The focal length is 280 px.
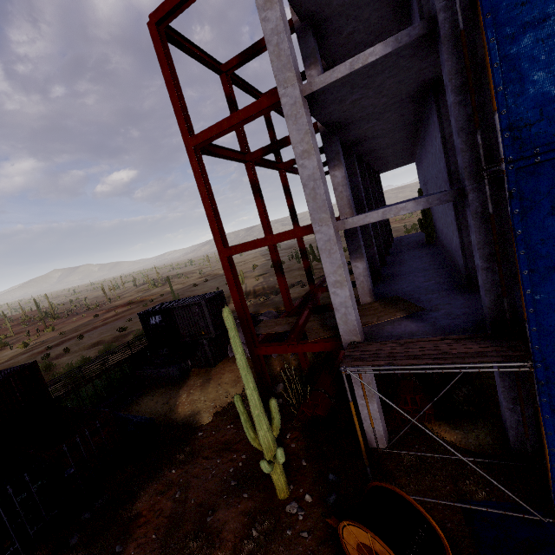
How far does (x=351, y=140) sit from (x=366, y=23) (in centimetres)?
454

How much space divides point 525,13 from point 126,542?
15.9 meters

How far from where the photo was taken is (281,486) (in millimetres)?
8555

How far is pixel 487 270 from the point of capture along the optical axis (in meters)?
6.99

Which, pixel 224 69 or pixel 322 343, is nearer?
pixel 322 343

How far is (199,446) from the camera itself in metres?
12.3

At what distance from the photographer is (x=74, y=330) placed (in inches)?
2783

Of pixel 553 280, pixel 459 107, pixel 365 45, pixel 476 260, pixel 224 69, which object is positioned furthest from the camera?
pixel 365 45

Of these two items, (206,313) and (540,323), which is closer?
(540,323)

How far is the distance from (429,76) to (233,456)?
15395mm

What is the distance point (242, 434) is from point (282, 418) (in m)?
1.91

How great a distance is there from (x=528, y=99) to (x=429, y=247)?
731 inches

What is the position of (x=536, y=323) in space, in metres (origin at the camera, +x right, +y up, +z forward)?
(5.05, -0.90, 5.41)

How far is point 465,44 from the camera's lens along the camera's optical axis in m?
5.97

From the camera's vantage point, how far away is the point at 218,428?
13180 mm

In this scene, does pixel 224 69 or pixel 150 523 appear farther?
pixel 224 69

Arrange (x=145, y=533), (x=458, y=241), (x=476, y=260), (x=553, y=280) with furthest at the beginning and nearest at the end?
(x=458, y=241) > (x=145, y=533) > (x=476, y=260) > (x=553, y=280)

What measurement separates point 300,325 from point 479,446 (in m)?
6.77

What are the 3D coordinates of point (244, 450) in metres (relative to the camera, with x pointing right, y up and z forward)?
(-1.31, -6.99, 11.22)

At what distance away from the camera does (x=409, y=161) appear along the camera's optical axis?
29109 millimetres

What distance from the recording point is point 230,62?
40.8 ft

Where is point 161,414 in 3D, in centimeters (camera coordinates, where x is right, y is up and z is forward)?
(-638, -757, 1528)

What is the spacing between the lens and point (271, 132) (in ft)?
54.0
